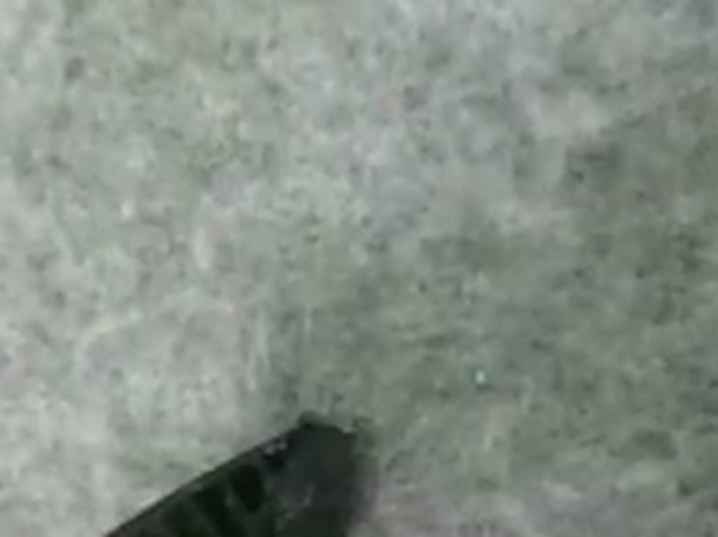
Operator: What's the z-distance of the spot at (272, 135) from the camera? [centimeters] Roughly is fine.
Robot: 11
Operator: What's the z-distance of the spot at (352, 272) from the camera? [centimeters] Roughly is fine.
Robot: 12
Operator: What's the z-distance of the spot at (541, 20) from the camera? [centimeters] Roughly is fine.
Robot: 11
Operator: What's the z-distance of the spot at (404, 223) from the camera? [centimeters] Roughly is fine.
Robot: 11
Operator: What's the z-distance of the spot at (489, 467) from the camera? [centimeters] Roughly is fine.
Robot: 12
Operator: What's the z-distance of the spot at (182, 231) from the camera? [centimeters] Roughly is fine.
Robot: 12
Operator: What's the camera depth reading for the spot at (434, 220)? [centimeters] Roughly is fine.
Robot: 11
Operator: how far between the spot at (182, 231) and the spot at (541, 20)
[centimeters] Roughly is fine.
Robot: 4
